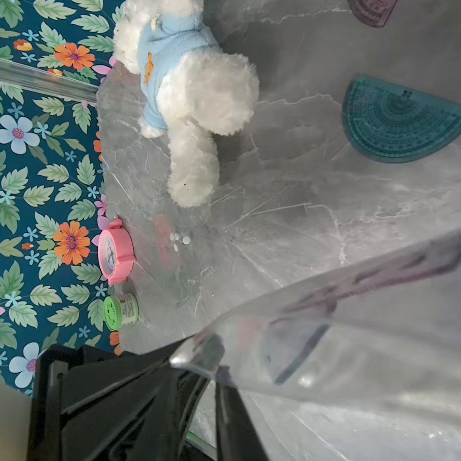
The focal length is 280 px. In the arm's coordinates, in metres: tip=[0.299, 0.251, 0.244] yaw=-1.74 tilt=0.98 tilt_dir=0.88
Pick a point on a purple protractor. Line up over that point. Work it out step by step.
Purple protractor: pixel (381, 2)
Where the gripper would land: (410, 286)
Offset right in the image: about -0.024 m
Offset up in the image: about 0.231 m
Image right, in the arm's axes = (cos(yaw), sin(yaw)) = (cos(-1.74), sin(-1.74)) = (-0.168, -0.986)
Image up, in the arm's axes = (-sin(yaw), cos(yaw)) = (0.986, -0.168)
Move = offset right * image right + offset up * image up = -0.024 * (-0.168, -0.986) + 0.231 * (0.986, -0.168) = (0.232, -0.015) m
Goal = tip + move = (0.299, 0.251) + (0.232, -0.015) = (0.531, 0.236) m
Length of the move = sqrt(0.232^2 + (-0.015)^2) = 0.232 m
Lined up before the move (within 0.02 m)? 0.232 >= 0.02, so no
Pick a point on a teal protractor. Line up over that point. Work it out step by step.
Teal protractor: pixel (400, 124)
Where the gripper would land: (410, 286)
Offset right in the image: about -0.009 m
Offset up in the image: about 0.128 m
Image right, in the arm's axes = (cos(yaw), sin(yaw)) = (cos(-1.74), sin(-1.74)) = (-0.168, -0.986)
Image up, in the arm's axes = (-sin(yaw), cos(yaw)) = (0.986, -0.168)
Move = offset right * image right + offset up * image up = -0.009 * (-0.168, -0.986) + 0.128 * (0.986, -0.168) = (0.128, -0.013) m
Goal = tip + move = (0.299, 0.251) + (0.128, -0.013) = (0.427, 0.238) m
Length of the move = sqrt(0.128^2 + (-0.013)^2) = 0.129 m
Lined up before the move (within 0.02 m)? 0.129 >= 0.02, so no
